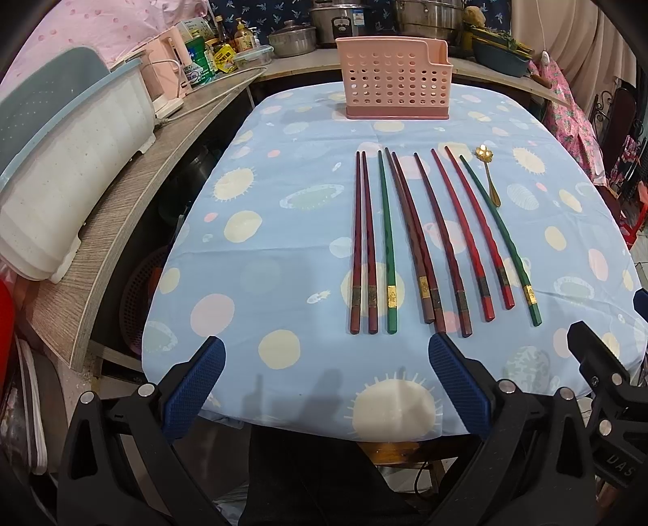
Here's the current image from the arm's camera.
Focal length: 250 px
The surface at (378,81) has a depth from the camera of 0.31 meters.
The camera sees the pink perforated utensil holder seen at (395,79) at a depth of 0.30 meters.
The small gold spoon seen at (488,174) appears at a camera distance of 0.26 meters.
